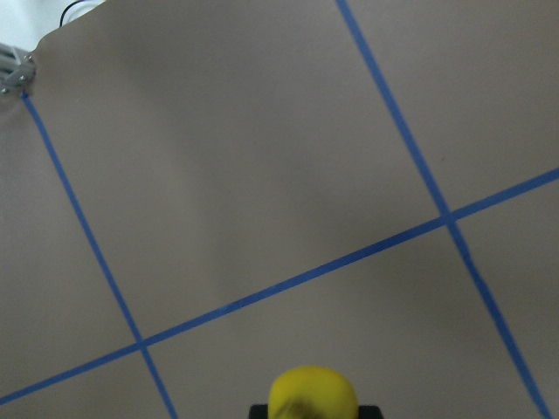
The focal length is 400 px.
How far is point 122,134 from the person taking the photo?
0.488 metres

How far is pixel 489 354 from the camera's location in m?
0.401

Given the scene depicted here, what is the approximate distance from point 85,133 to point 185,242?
18.9 cm

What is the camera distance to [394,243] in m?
0.417

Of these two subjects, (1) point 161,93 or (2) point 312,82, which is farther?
(1) point 161,93

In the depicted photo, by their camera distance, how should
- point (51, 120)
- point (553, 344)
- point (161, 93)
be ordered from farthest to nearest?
point (51, 120), point (161, 93), point (553, 344)

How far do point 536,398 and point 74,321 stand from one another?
0.537 metres

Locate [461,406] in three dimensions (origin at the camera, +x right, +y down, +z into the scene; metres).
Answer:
(0.186, 0.203, 0.410)

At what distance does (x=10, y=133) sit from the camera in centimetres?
52.9

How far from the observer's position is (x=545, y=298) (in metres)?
0.385

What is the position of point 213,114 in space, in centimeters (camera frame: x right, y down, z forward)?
(-7.5, -10.6, 45.7)

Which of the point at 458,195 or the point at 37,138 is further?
the point at 37,138

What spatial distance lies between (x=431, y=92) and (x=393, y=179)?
0.302 ft

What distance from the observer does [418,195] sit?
1.339 feet

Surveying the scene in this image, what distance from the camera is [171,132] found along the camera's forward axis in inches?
18.55

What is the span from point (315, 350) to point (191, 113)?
0.989ft

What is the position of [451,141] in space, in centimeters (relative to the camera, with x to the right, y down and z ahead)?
(16.9, -6.5, 39.7)

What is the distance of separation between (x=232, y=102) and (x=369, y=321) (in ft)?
0.924

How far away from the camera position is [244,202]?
1.493 ft

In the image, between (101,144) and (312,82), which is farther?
(101,144)

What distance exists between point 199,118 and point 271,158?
9.7cm

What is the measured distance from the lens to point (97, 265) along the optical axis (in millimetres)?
509

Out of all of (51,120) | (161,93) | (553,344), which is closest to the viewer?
(553,344)
